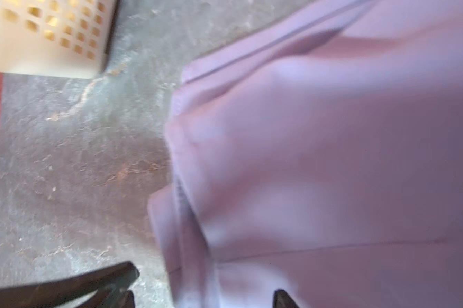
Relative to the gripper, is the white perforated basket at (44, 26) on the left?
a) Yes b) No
a)
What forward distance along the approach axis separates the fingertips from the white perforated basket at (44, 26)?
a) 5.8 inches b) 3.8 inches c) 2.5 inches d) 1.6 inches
a)
